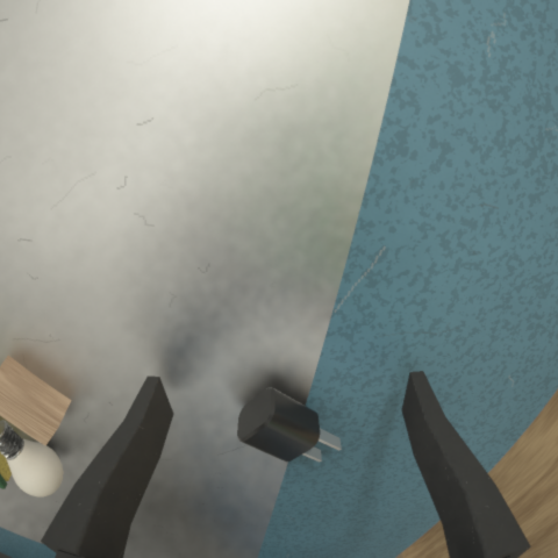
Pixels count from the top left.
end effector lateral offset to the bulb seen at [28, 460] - Left by 14.7 cm.
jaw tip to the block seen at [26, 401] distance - 12.2 cm.
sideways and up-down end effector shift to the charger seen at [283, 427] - Left by 0.0 cm and down by 0.9 cm.
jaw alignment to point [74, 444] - Left by 12.6 cm and down by 6.1 cm.
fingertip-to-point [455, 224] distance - 8.9 cm.
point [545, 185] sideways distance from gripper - Right by 9.6 cm.
